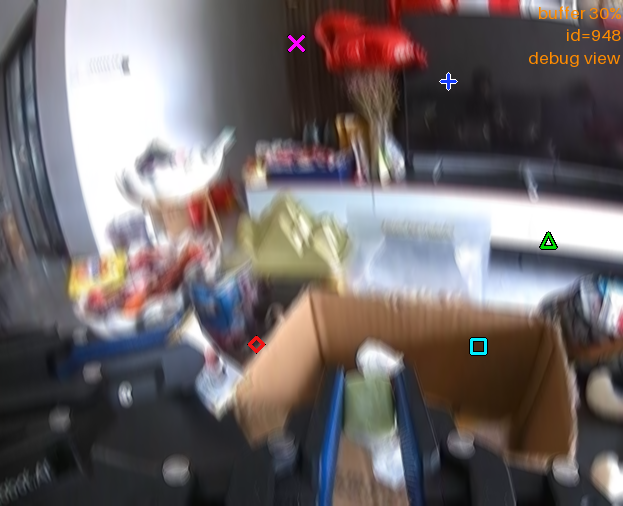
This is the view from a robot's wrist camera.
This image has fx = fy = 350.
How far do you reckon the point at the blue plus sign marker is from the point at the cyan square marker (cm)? 142.3 cm
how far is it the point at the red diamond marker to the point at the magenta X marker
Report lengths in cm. 173.9 cm
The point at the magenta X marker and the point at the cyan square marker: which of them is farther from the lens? the point at the magenta X marker
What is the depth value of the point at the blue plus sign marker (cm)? 133.6 cm
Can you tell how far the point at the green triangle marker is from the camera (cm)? 114.6 cm
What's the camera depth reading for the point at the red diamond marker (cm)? 48.4 cm
